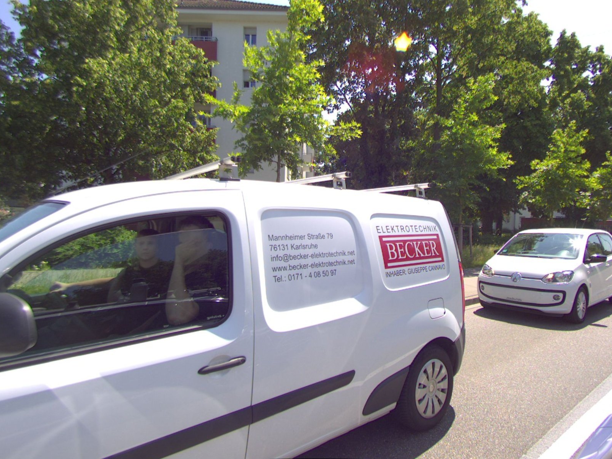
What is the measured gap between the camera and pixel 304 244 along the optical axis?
2.19m

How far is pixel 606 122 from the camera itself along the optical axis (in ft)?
99.5

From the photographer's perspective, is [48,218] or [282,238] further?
[282,238]

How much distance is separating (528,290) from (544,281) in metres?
0.27

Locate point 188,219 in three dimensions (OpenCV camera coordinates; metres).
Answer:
(-0.63, -0.05, 2.08)

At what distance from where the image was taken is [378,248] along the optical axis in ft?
8.45

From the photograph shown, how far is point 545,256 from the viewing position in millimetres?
6339

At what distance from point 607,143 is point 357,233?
123ft

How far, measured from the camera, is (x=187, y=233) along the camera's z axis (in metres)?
2.07

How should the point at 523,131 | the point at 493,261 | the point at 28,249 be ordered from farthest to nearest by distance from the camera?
the point at 523,131 → the point at 493,261 → the point at 28,249

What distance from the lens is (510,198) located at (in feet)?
79.2

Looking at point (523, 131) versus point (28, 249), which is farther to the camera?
point (523, 131)

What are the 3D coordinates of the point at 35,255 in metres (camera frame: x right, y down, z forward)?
(-1.03, 0.10, 1.48)

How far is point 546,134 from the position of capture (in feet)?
76.3

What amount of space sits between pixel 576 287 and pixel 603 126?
3350 cm

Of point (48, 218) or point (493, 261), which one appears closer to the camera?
point (48, 218)

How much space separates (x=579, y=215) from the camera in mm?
30506

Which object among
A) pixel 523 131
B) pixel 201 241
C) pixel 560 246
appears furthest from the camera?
pixel 523 131

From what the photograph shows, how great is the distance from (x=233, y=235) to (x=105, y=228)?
566mm

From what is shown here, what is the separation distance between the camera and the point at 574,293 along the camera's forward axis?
5.68 m

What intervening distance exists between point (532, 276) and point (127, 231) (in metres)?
6.34

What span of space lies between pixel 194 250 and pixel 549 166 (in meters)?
19.4

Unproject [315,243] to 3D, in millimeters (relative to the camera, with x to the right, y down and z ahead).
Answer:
(57, 81, 2250)
